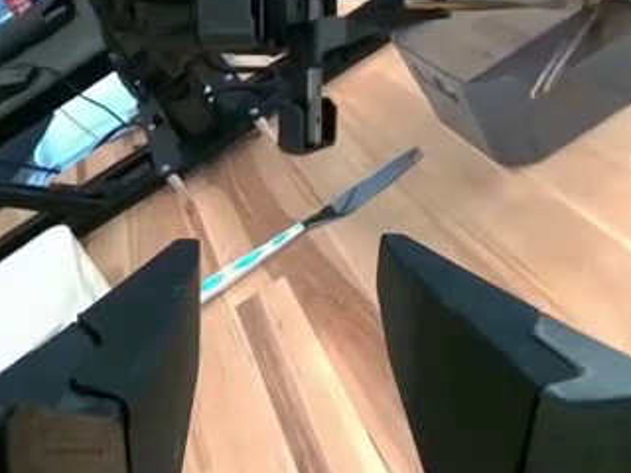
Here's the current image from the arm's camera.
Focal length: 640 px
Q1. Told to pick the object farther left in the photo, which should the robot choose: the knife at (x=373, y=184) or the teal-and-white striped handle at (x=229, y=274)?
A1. the teal-and-white striped handle

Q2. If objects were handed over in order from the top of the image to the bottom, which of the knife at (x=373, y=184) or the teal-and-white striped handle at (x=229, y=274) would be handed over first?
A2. the knife

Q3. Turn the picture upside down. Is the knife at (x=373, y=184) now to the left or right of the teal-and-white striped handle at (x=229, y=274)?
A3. left

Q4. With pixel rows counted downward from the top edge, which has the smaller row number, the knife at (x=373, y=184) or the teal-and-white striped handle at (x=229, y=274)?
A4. the knife

